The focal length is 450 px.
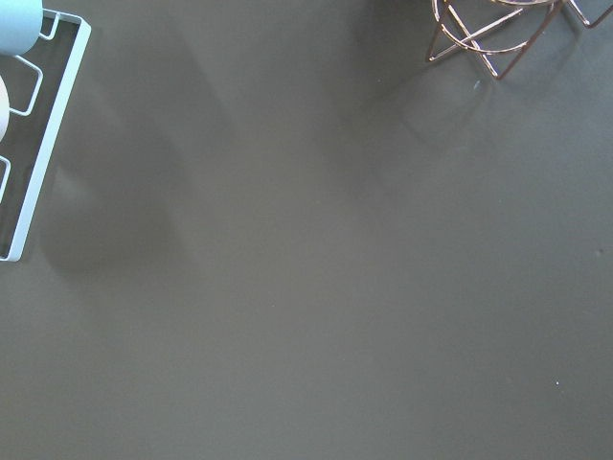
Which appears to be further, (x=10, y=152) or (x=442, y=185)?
(x=10, y=152)

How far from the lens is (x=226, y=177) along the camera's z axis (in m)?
0.39

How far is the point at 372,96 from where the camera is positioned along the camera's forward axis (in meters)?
0.38

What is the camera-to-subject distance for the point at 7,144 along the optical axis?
40.6 cm

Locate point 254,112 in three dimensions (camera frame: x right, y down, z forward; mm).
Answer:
(-46, -105, 391)

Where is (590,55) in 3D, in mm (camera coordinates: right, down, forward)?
(238, -149, 372)

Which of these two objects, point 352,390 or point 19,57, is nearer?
point 352,390

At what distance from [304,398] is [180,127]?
10.04 inches

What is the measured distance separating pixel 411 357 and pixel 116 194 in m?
0.29

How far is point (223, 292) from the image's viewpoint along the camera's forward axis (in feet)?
1.24

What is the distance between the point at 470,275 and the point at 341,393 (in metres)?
0.14

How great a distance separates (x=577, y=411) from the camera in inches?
13.60

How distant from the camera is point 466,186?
37.0 cm

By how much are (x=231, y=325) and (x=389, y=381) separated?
0.451 feet

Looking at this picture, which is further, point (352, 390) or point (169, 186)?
point (169, 186)

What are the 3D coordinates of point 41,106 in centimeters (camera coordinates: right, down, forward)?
(-24.3, -11.5, 40.7)

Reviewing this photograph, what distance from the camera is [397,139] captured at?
0.38 metres

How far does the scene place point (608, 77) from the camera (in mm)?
369

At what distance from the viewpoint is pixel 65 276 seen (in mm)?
391

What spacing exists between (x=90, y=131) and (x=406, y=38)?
0.961 feet

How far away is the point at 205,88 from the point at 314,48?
0.10 meters
